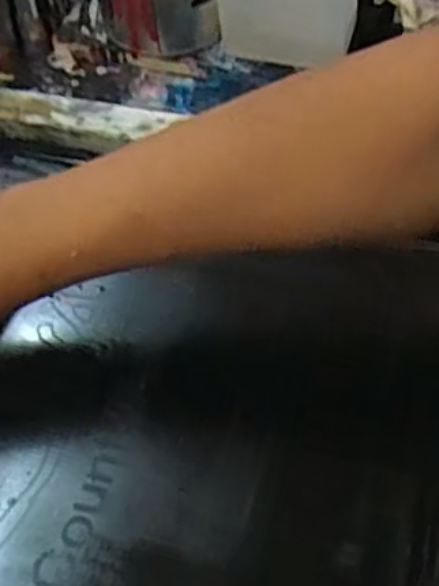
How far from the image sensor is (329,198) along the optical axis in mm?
341

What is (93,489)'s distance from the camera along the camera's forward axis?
0.420m

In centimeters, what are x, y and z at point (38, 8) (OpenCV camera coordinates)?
(-14.1, -22.4, 61.8)

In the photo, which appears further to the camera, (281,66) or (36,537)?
(281,66)

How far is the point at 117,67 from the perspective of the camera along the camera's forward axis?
0.623 metres

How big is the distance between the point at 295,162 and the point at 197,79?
0.289 m

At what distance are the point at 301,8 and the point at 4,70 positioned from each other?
0.253 metres

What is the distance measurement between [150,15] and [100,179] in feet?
0.869

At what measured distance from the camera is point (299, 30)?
55.9 centimetres

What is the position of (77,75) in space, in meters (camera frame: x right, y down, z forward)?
(-0.111, -0.173, 0.623)

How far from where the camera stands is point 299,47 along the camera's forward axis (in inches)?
22.48

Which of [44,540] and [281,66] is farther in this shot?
[281,66]

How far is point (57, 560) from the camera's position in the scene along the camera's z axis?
0.405 meters

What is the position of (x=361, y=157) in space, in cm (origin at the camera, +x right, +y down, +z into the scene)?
(6.1, -5.8, 32.8)

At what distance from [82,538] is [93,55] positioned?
1.243 feet

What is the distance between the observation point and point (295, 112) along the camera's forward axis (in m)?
0.339

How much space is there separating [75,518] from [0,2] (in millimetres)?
386

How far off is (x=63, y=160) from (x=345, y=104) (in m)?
0.276

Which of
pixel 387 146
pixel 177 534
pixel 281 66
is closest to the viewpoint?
pixel 387 146

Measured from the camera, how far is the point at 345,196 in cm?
33.9

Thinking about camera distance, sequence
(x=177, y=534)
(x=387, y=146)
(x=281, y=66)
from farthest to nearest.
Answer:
(x=281, y=66), (x=177, y=534), (x=387, y=146)

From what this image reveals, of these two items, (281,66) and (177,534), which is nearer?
(177,534)

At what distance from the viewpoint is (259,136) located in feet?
1.127
